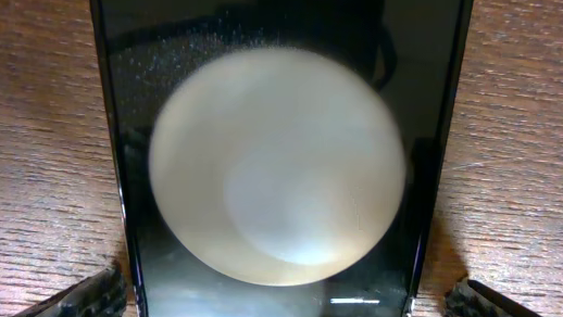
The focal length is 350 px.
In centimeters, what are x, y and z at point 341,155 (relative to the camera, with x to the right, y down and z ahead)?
(1.3, -0.1, 7.8)

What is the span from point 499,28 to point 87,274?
11.9cm

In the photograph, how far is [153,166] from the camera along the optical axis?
8.4 cm

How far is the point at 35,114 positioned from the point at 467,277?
117 millimetres

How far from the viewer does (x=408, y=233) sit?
87 millimetres

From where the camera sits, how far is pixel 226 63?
7.6cm

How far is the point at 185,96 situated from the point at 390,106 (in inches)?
1.77

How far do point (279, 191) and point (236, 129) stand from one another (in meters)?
0.02

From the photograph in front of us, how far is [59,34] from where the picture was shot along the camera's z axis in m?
0.08

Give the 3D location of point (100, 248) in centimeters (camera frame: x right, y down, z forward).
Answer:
(-4.9, 2.4, 9.5)

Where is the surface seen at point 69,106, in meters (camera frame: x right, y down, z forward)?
(-0.050, -0.012, 0.084)

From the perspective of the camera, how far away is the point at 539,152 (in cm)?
8.1

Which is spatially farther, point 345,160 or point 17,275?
point 17,275

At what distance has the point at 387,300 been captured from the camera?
9.4 cm

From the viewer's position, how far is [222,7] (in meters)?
0.07

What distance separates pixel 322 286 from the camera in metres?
0.09

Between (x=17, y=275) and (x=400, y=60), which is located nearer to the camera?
(x=400, y=60)

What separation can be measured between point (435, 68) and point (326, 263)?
5.2 cm

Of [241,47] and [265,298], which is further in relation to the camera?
[265,298]

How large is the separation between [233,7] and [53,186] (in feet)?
0.21

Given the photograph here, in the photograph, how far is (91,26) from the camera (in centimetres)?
7.8
